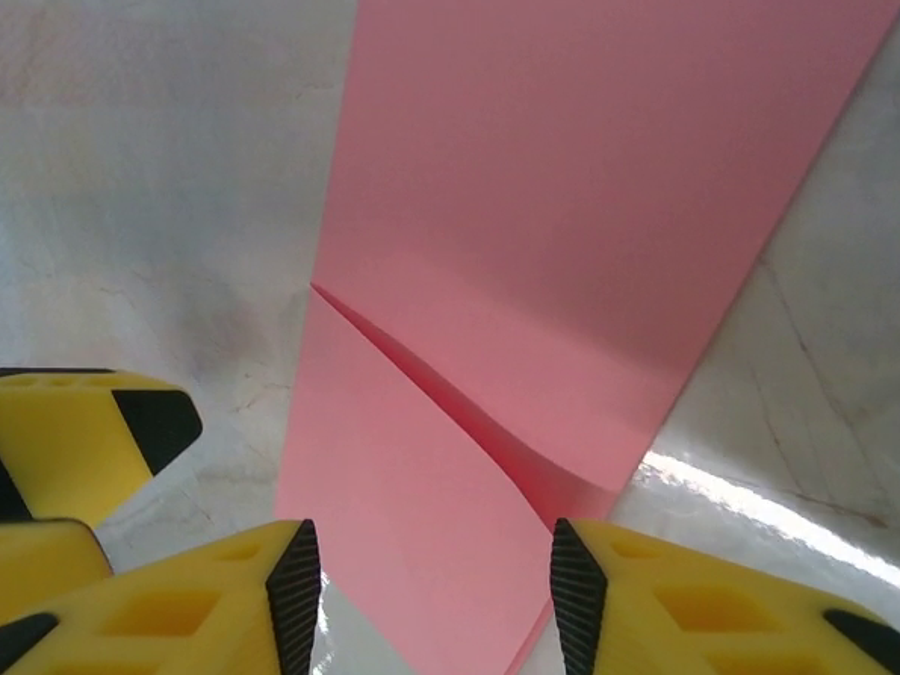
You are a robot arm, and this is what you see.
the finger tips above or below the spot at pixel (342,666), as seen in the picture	above
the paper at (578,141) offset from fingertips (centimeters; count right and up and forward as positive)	[2.6, 5.5, 4.2]
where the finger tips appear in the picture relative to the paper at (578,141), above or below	below
